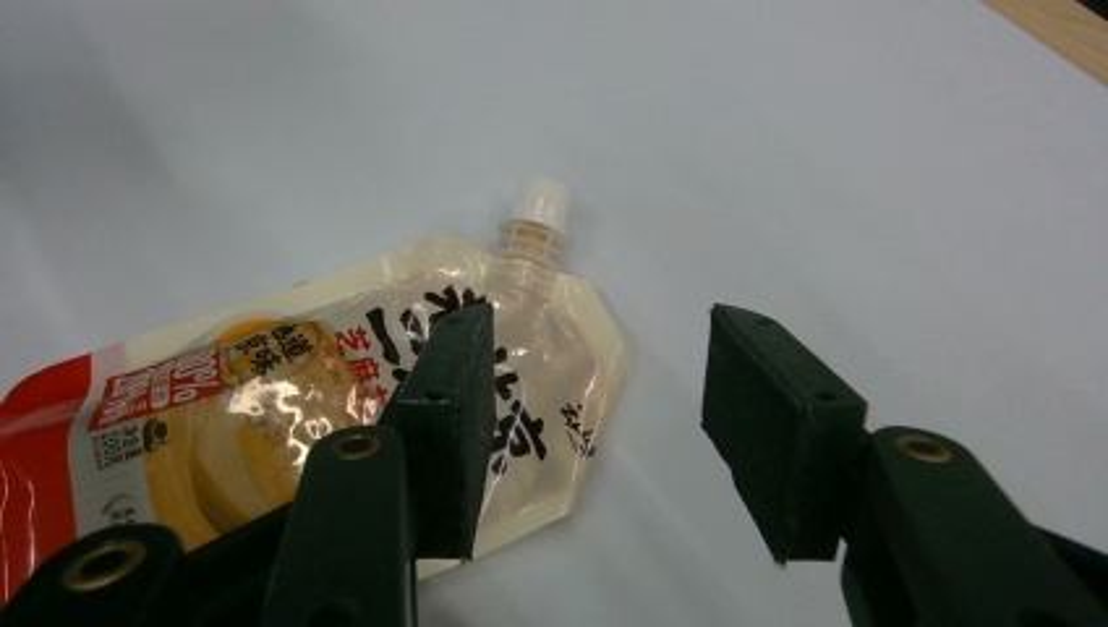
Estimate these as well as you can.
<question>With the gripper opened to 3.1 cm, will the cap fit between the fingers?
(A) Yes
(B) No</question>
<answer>(A) Yes</answer>
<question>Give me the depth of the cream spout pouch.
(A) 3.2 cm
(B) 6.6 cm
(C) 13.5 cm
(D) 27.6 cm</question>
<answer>(C) 13.5 cm</answer>
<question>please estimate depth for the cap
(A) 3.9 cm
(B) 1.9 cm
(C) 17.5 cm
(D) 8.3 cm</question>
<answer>(C) 17.5 cm</answer>
